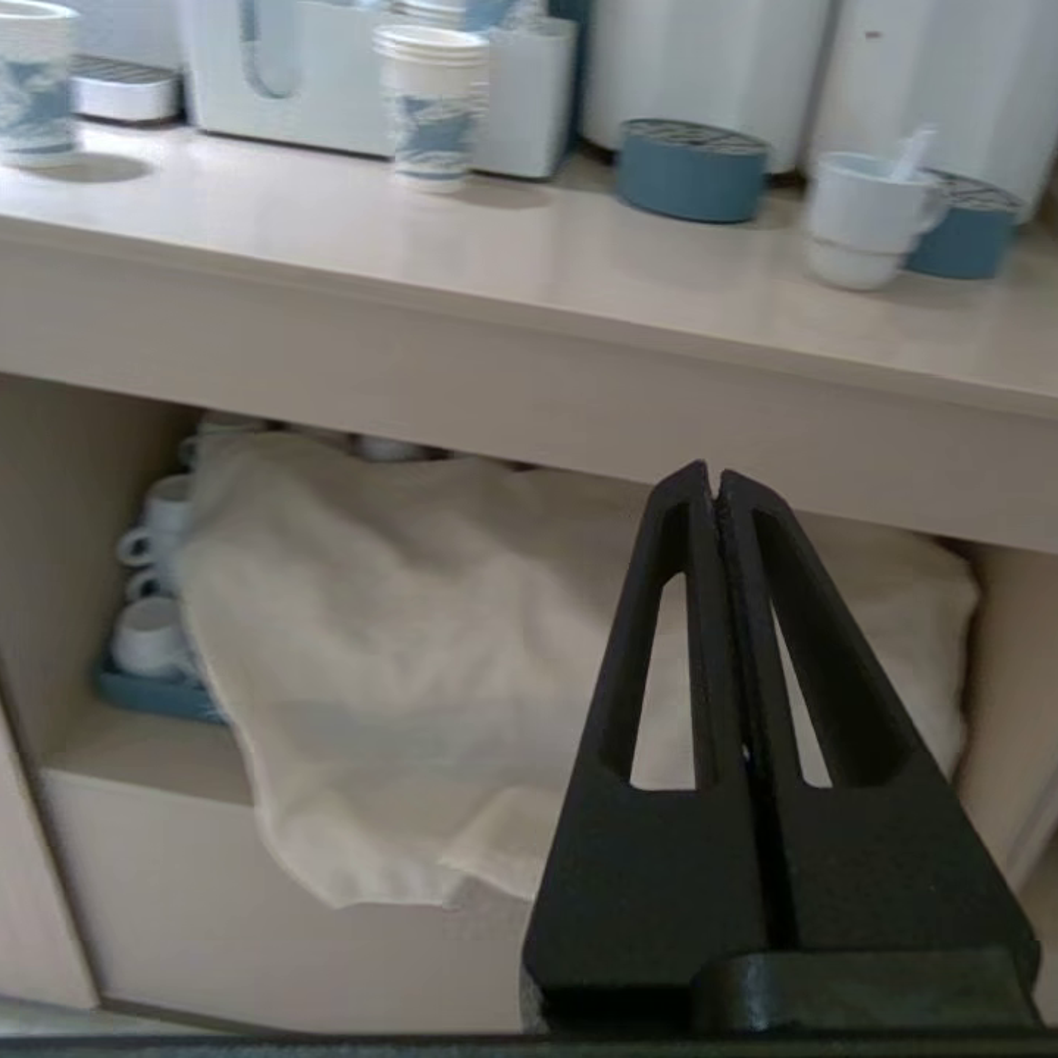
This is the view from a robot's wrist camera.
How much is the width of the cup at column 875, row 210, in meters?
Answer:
0.08
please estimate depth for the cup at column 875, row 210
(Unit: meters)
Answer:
0.61
